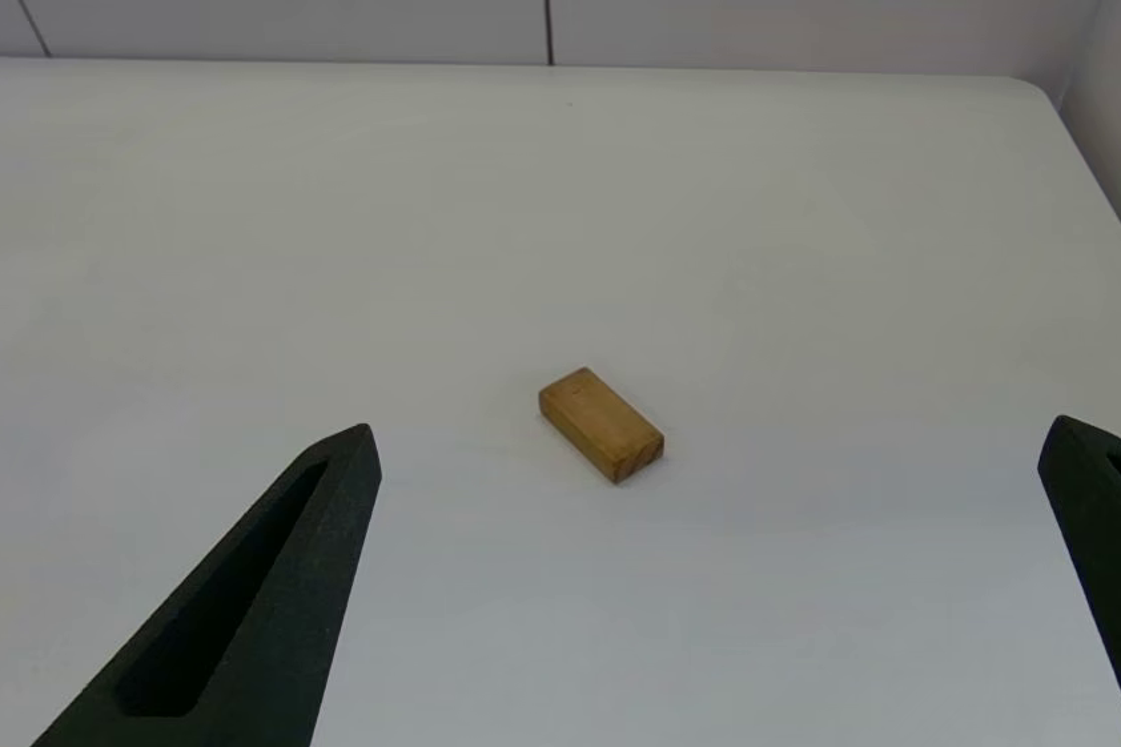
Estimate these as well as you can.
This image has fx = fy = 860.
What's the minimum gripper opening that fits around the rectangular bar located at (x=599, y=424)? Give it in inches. 1.3
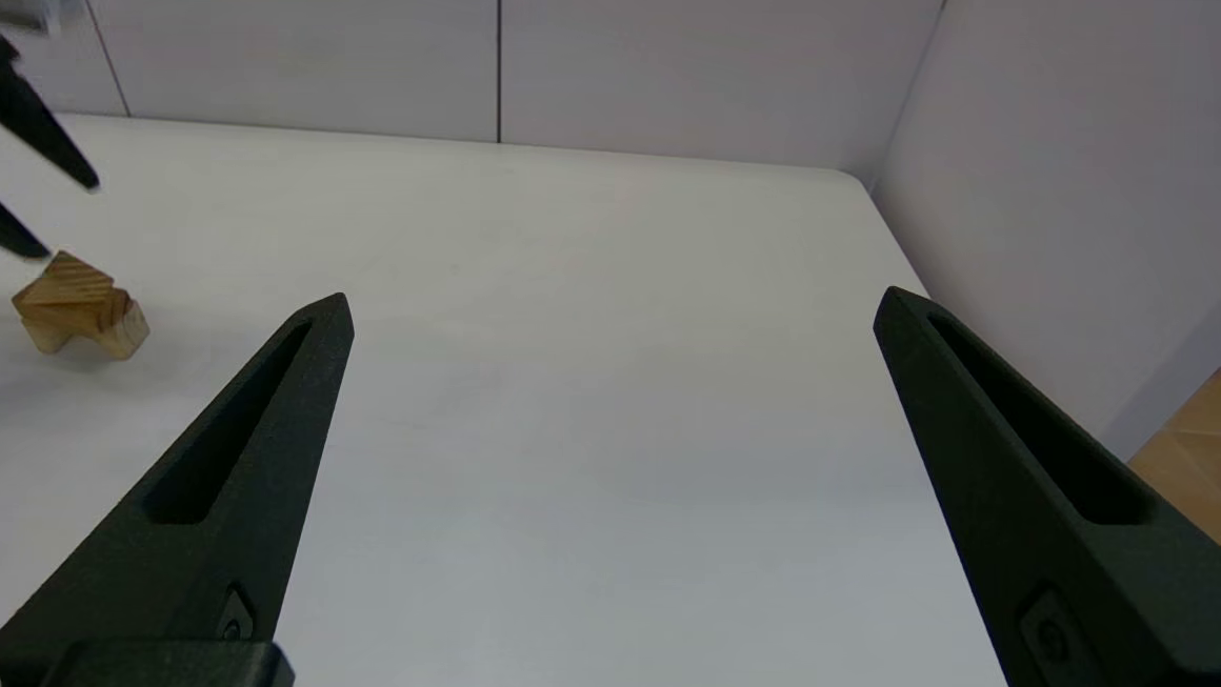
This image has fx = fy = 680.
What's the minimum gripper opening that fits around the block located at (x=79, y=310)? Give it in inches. 2.8
